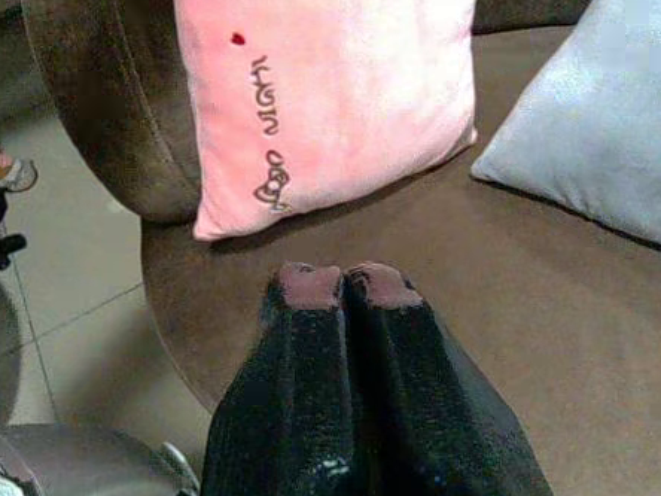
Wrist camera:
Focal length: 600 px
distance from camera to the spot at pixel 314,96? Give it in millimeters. Maybe 447 mm.
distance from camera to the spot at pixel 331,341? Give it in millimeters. Maybe 72 mm.
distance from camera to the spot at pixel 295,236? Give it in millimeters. Maybe 555 mm.
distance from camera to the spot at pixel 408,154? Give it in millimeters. Maybe 504 mm.
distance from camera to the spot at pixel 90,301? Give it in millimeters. Maybe 1006 mm.
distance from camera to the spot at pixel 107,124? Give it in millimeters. Maybe 476 mm.
